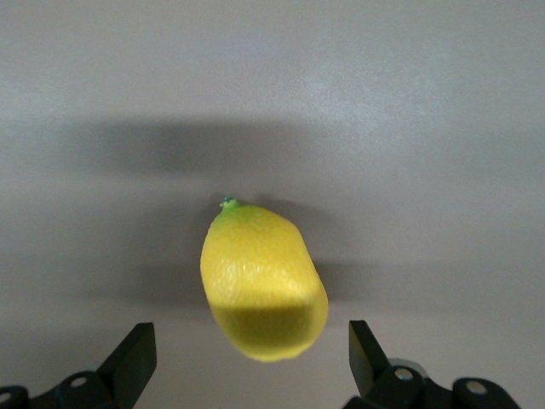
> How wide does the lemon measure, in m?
0.058
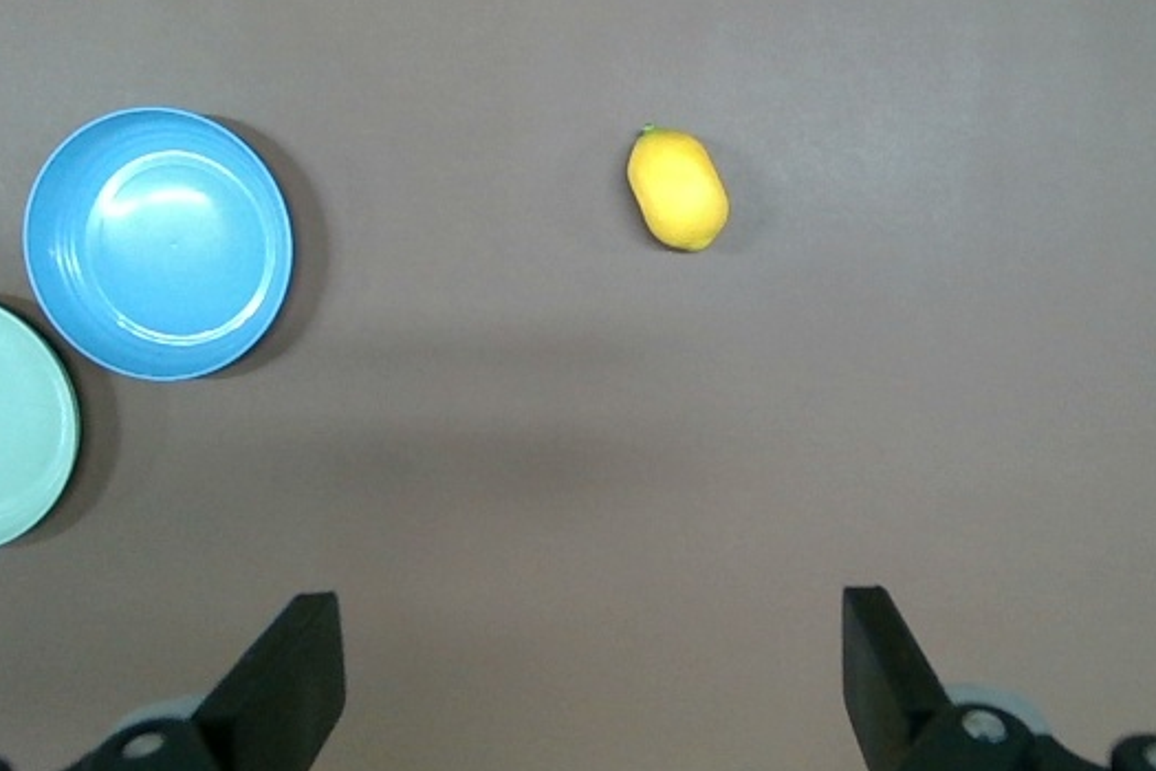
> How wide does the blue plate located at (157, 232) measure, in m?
0.197
